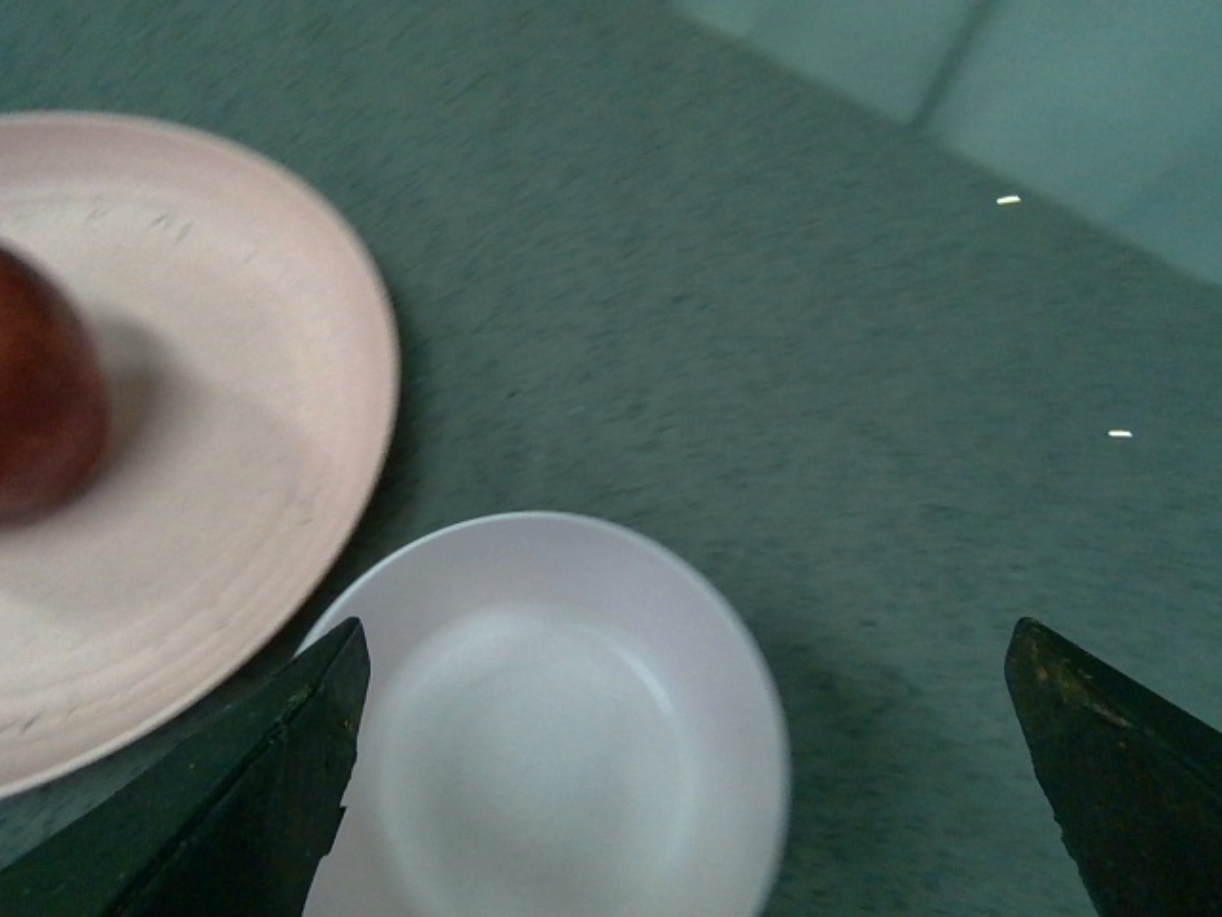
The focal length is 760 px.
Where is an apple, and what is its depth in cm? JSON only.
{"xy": [52, 386], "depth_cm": 20.9}
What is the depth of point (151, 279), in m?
0.286
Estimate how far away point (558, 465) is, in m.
0.268
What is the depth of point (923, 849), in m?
0.222
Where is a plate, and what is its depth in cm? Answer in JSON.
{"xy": [235, 306], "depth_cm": 28.4}
